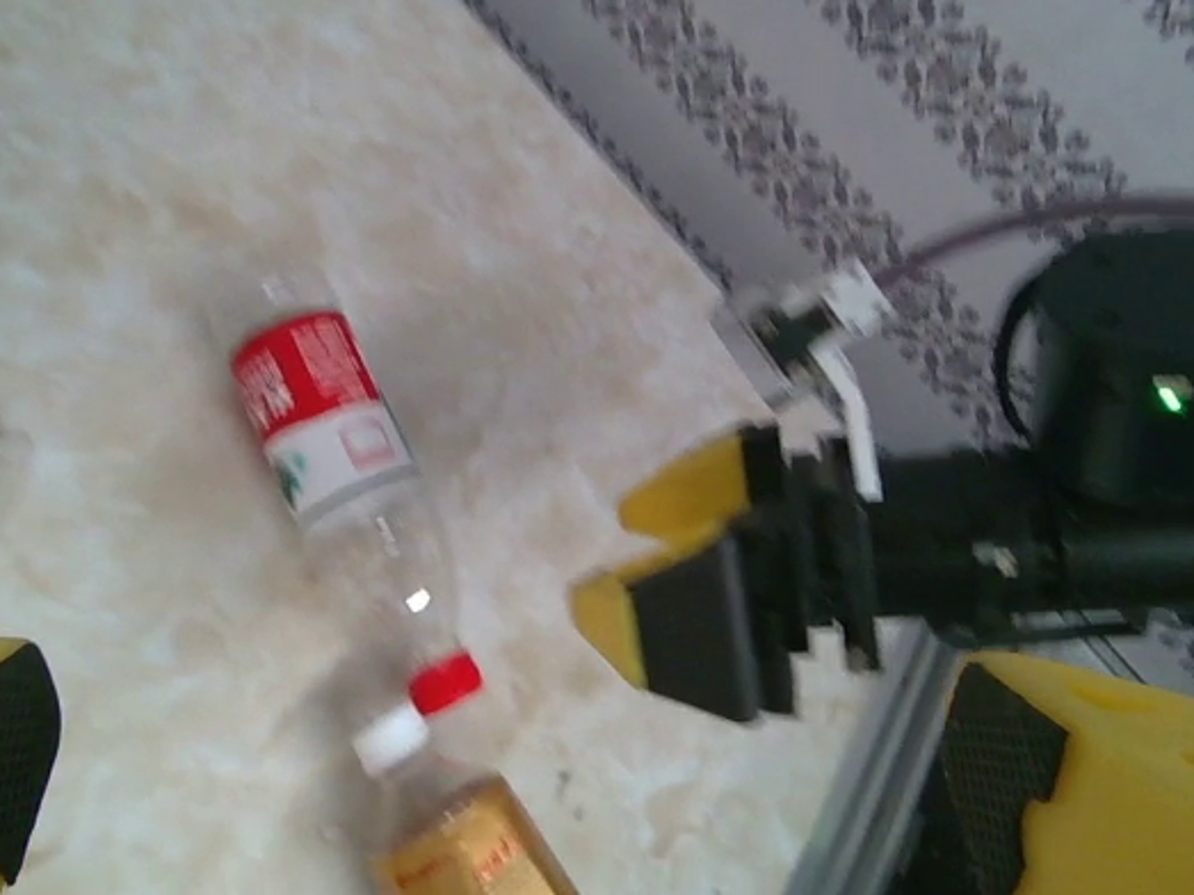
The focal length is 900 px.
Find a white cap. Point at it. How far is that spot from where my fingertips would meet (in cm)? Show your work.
Where the fingertips would meet: pixel (499, 691), depth ≈ 9.4 cm
White cap: pixel (398, 734), depth ≈ 36.5 cm
Ahead = object depth - fingertip depth = 36.5 - 9.4 = 27.1 cm
Right of the fingertips ≈ -3.9 cm
Down from the fingertips ≈ 11.7 cm
Total distance = √(ahead² + right² + down²) = √(27.1² + (-3.9)² + 11.7²) = 29.8 cm
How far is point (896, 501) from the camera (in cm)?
29.3
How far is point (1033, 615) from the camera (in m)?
0.288
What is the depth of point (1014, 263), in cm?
64.4
